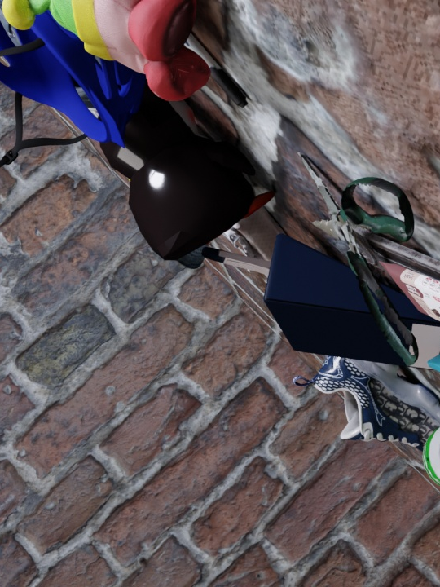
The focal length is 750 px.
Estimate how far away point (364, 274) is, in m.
0.57
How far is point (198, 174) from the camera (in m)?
0.71
